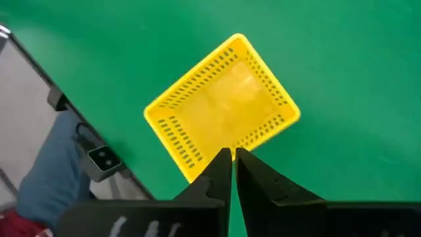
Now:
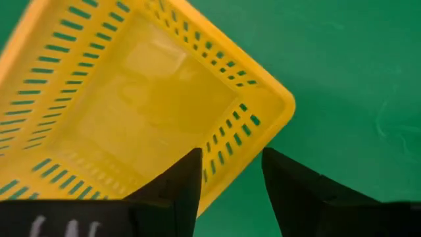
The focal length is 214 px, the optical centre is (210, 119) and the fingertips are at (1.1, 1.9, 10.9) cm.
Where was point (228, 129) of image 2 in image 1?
[268, 124]
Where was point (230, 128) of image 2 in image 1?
[269, 123]
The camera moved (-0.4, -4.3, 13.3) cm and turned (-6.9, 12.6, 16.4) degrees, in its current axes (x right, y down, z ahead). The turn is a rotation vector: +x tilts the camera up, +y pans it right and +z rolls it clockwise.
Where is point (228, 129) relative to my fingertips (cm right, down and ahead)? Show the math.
In image 1: (268, 124)
Lens distortion: small
Corrected for the turn = (268, 124) rotated by (6.9, -12.6, -16.4) degrees = (216, 89)
Parallax in y = 89 - 129 = -40 px
Pixels from centre = 89 - 119 = -30 px
Depth = (focal length * move down - pixels from centre * move ahead) / parallax = (214 * (-4.3) - (-30) * 13.3) / (-40) = (-920.2 - (-399)) / (-40) = -521.2 / (-40) = 13.0 cm
Right of the camera = (x - centre x) * depth / focal length = (228 - 210) * 13.0 / 214 = 1.1 cm
Down from the camera = (y - centre y) * depth / focal length = (129 - 119) * 13.0 / 214 = 0.6 cm
From the fingertips = (right, down, depth) - fingertips = (1.1, 0.6, 13.0) - (1.1, 1.9, 10.9) = (0.0, -1.3, 2.1) cm
If I closed now, would that point be between the fingertips? no
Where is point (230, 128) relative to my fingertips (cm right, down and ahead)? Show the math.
In image 1: (269, 123)
Lens distortion: small
Corrected for the turn = (269, 123) rotated by (6.9, -12.6, -16.4) degrees = (217, 88)
Parallax in y = 88 - 128 = -40 px
Pixels from centre = 88 - 119 = -31 px
Depth = (focal length * move down - pixels from centre * move ahead) / parallax = (214 * (-4.3) - (-31) * 13.3) / (-40) = (-920.2 - (-412.3)) / (-40) = -507.9 / (-40) = 12.7 cm
Right of the camera = (x - centre x) * depth / focal length = (230 - 210) * 12.7 / 214 = 1.2 cm
Down from the camera = (y - centre y) * depth / focal length = (128 - 119) * 12.7 / 214 = 0.5 cm
From the fingertips = (right, down, depth) - fingertips = (1.2, 0.5, 12.7) - (1.1, 1.9, 10.9) = (0.1, -1.4, 1.8) cm
If I closed now, would that point be between the fingertips? no
